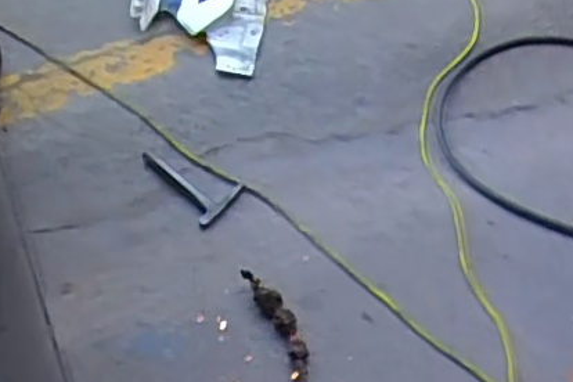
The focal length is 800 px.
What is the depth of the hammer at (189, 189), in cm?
170.4
